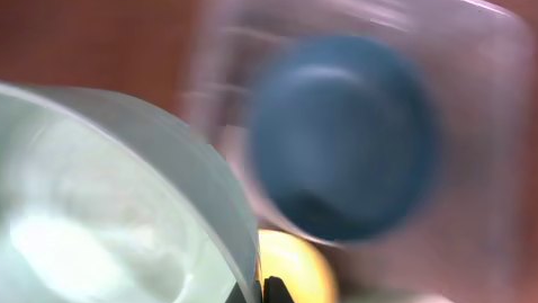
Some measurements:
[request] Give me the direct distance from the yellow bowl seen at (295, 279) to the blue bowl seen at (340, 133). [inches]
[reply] 6.4 inches.
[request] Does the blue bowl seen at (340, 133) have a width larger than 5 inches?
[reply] Yes.
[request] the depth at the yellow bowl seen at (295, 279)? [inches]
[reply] 12.7 inches.
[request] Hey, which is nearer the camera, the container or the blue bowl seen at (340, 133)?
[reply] The blue bowl.
